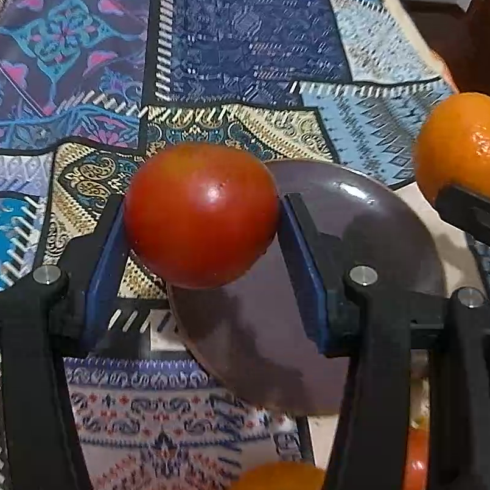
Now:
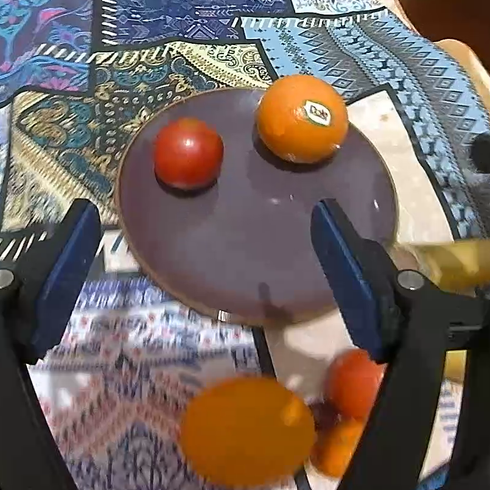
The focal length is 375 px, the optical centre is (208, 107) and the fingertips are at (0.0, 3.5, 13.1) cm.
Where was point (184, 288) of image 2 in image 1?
[229, 367]
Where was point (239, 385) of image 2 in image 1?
[279, 468]
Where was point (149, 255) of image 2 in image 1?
[195, 332]
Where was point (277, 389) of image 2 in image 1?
[314, 471]
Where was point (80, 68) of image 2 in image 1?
[130, 122]
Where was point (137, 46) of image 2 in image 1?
[192, 104]
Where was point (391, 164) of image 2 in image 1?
[441, 247]
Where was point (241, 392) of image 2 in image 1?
[280, 474]
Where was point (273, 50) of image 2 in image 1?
[331, 120]
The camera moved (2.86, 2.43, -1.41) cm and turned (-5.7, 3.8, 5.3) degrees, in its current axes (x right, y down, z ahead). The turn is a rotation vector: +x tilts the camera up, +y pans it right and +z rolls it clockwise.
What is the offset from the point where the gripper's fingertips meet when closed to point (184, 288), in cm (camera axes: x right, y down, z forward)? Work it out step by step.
In image 1: (229, 367)
Lens distortion: too large to triangulate
Depth by eye ≈ 19.0 cm
Right of the camera ≈ -1.3 cm
Down from the camera ≈ 10.0 cm
Offset = (right, down, depth) − fingertips = (-1.3, 10.0, 19.0) − (0.0, 3.5, 13.1) = (-1.3, 6.5, 5.9) cm
If I closed now, would that point be between the fingertips? no
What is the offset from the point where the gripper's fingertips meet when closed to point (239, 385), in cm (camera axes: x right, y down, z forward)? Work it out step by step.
In image 1: (279, 468)
Lens distortion: too large to triangulate
Depth by eye ≈ 13.9 cm
Right of the camera ≈ 1.5 cm
Down from the camera ≈ 12.9 cm
Offset = (right, down, depth) − fingertips = (1.5, 12.9, 13.9) − (0.0, 3.5, 13.1) = (1.5, 9.4, 0.8) cm
If I closed now, would that point be between the fingertips? no
